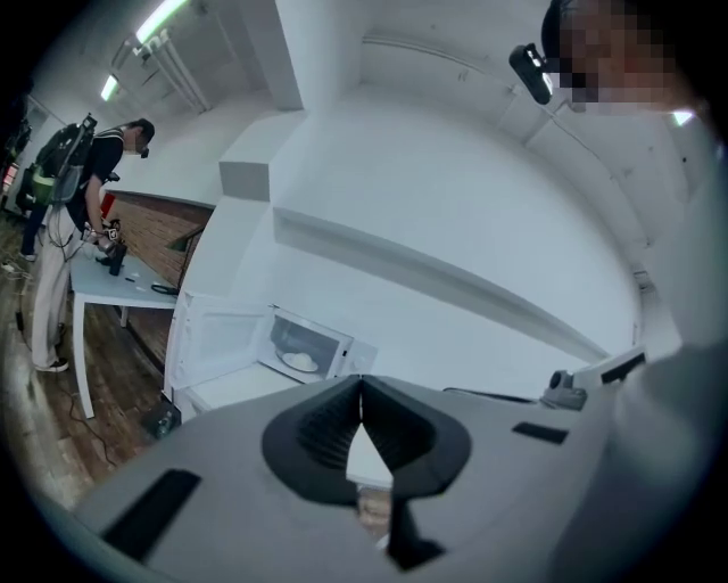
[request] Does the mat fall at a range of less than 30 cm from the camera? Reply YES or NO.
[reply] Not in the image
